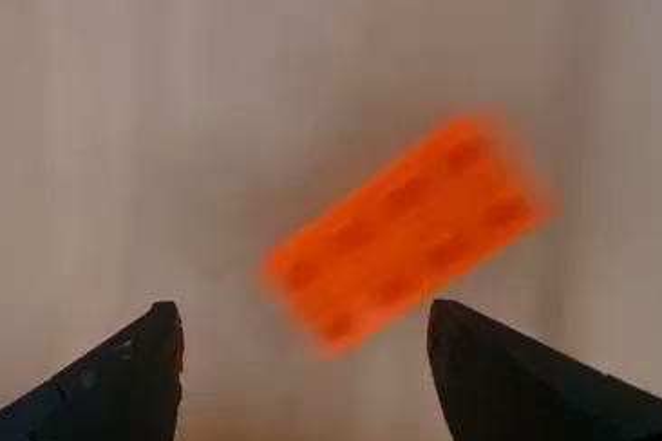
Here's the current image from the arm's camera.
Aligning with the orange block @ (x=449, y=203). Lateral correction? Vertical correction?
3.6 cm to the right, then 1.5 cm up.
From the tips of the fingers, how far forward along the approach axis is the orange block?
3.5 cm.
